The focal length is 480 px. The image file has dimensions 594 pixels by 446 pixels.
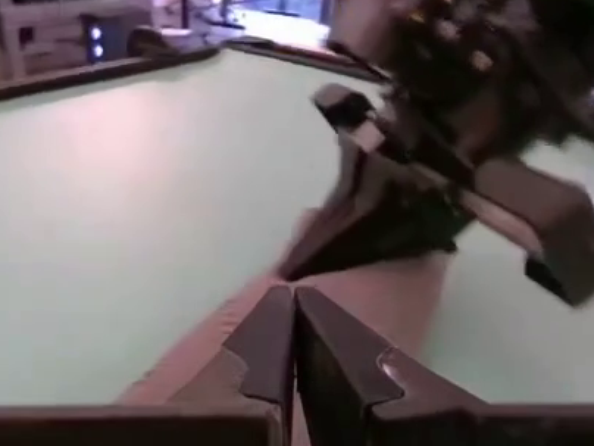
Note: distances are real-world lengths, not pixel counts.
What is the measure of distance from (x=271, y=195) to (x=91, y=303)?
17.2 cm

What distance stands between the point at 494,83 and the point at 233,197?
219 millimetres

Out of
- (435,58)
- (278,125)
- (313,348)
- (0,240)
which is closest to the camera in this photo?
(313,348)

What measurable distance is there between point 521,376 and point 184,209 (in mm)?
246

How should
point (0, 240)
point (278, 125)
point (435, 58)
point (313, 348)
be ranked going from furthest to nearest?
point (278, 125)
point (0, 240)
point (435, 58)
point (313, 348)

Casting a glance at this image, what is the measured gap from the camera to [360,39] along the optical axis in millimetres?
202

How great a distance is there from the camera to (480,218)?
0.657 ft

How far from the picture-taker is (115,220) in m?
0.346

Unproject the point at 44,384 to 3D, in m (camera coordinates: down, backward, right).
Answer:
(0.077, -0.213, -0.120)

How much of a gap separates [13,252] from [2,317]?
69 millimetres

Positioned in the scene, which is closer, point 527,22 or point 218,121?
point 527,22

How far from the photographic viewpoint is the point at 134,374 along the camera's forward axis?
0.727 feet

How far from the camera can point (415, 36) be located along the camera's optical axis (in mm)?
200

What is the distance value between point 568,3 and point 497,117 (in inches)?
2.00

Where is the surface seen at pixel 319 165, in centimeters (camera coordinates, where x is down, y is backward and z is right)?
(-5.3, -44.3, 1.9)

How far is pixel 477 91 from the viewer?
22.0 cm

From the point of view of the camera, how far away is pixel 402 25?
0.197 meters

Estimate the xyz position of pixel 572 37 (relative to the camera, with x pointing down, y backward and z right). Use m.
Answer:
(-0.073, -0.198, 0.107)

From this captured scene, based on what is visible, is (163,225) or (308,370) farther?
(163,225)

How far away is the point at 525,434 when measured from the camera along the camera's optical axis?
1.47 inches

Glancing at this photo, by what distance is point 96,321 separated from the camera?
10.02 inches

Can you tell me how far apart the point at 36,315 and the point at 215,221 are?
14.1 cm

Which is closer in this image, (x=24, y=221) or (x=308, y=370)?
(x=308, y=370)
